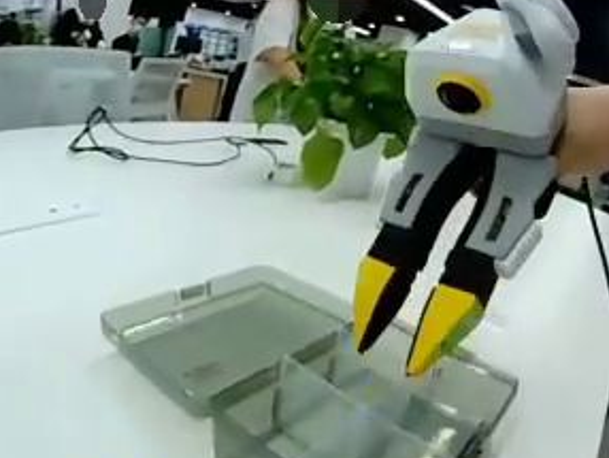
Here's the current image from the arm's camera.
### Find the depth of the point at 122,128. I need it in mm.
Depth: 1037 mm.

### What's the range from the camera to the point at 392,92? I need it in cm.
Somewhere near 69 cm.

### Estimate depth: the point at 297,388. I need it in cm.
Estimated at 24 cm.

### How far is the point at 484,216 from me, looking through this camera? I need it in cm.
Roughly 21 cm from the viewpoint.

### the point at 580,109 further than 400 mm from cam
no

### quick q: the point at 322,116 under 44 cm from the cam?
no

